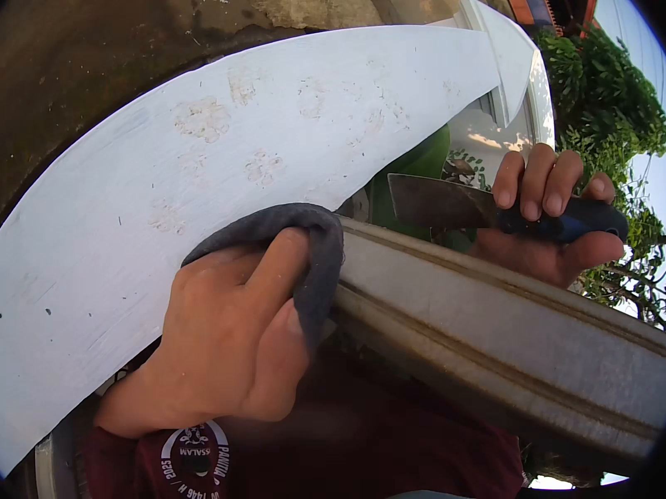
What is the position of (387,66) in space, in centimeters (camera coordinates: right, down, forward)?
(6.2, -19.4, 21.9)

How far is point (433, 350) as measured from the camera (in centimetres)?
10.5

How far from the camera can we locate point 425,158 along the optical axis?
11.96 inches

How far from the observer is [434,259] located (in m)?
0.149

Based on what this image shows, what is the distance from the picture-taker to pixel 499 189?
132 mm

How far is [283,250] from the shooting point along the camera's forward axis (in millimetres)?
110

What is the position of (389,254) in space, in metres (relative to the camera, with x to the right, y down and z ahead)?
(0.037, 0.003, 0.166)

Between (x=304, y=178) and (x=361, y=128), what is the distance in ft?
0.256

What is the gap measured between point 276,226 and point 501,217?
0.490ft

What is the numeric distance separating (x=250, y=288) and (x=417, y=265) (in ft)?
0.323

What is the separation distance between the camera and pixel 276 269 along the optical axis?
107 mm

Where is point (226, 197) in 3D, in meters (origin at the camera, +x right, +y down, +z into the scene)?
(-0.074, -0.036, 0.165)

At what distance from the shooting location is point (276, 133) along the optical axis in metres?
0.174

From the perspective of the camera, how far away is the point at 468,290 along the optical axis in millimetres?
122

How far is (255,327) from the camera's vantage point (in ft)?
0.315

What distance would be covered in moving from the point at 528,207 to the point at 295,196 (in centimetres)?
16.9
